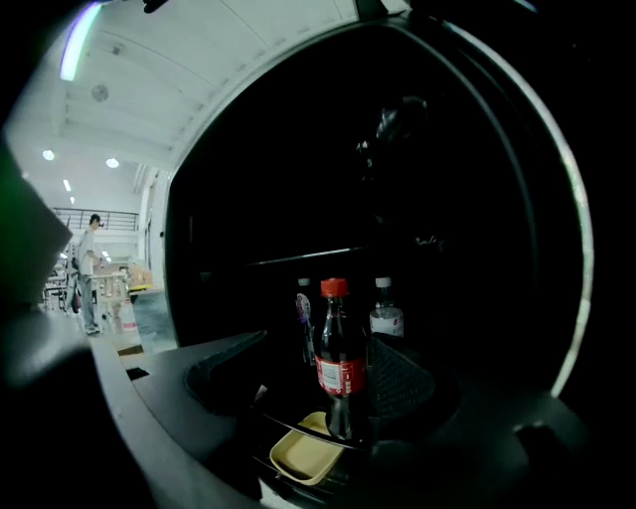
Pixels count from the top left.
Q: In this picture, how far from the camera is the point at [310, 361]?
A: 35.4 cm
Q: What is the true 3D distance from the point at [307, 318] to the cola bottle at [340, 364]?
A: 23.0 cm
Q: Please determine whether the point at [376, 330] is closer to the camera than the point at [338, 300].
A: No
